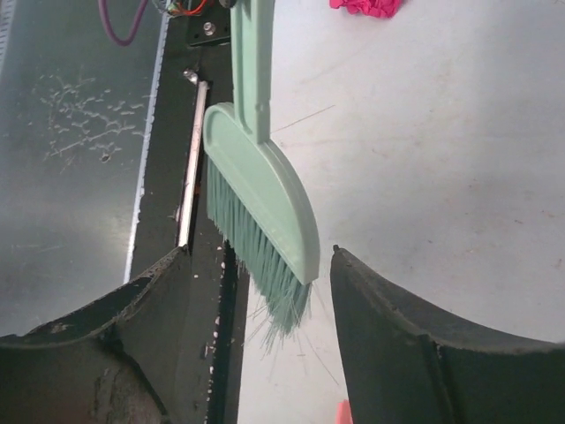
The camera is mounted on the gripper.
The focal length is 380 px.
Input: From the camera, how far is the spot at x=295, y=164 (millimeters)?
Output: 367
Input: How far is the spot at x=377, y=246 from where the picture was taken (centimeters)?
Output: 32.5
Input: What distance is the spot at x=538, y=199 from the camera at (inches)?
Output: 11.3
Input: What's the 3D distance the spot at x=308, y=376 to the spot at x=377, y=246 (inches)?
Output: 5.0
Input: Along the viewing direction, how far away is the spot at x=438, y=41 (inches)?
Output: 13.2
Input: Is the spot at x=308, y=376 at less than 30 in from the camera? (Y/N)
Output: Y
